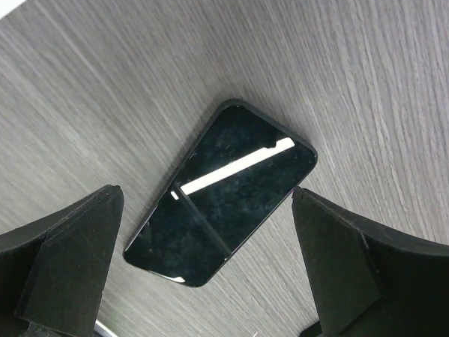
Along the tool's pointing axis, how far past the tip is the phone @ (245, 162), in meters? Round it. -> 0.03
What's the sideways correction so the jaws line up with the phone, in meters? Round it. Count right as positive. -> +0.02
